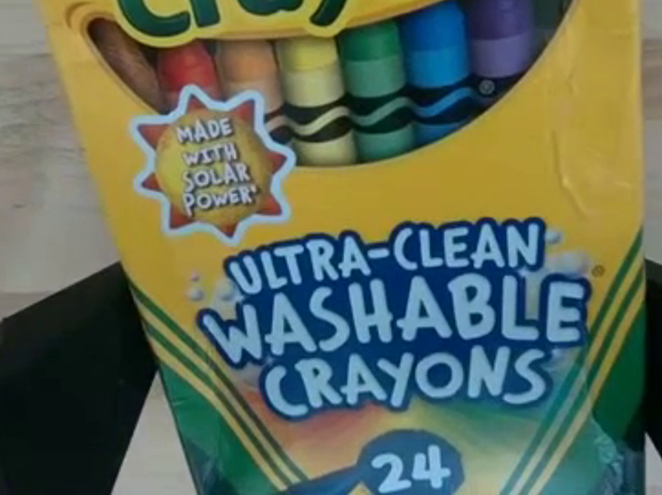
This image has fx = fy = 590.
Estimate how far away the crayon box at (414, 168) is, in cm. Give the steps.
Actual size ≈ 7.2 cm
Edge pixels: (91, 175), (641, 164)
Apparent size = √((641 − 91)² + (175 − 164)²) = 550 px
Distance from the camera = focal length × actual size ÷ apparent size = 590 × 7.2 ÷ 550 = 7.7 cm
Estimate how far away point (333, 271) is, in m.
0.081
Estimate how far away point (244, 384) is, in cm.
8.5
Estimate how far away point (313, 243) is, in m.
0.080
